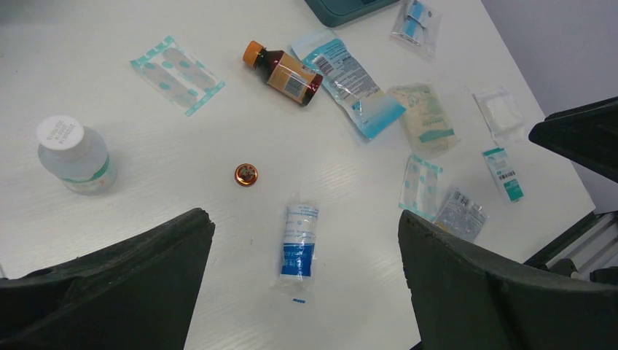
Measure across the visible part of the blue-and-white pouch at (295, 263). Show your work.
Actual size ≈ 12.0 cm
Opposite edges: (293, 302), (299, 197)
Size in the image = √((299 - 293)² + (302 - 197)²) = 105 px
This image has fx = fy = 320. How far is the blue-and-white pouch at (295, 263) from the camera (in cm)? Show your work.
Depth = focal length × actual size / size in the image = 320 × 12.0 / 105 = 36.6 cm
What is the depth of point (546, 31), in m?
0.63
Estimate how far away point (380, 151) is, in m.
0.45
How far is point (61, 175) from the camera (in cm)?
25.1
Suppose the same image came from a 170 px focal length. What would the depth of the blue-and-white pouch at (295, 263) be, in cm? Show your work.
Depth = focal length × actual size / size in the image = 170 × 12.0 / 105 = 19.4 cm
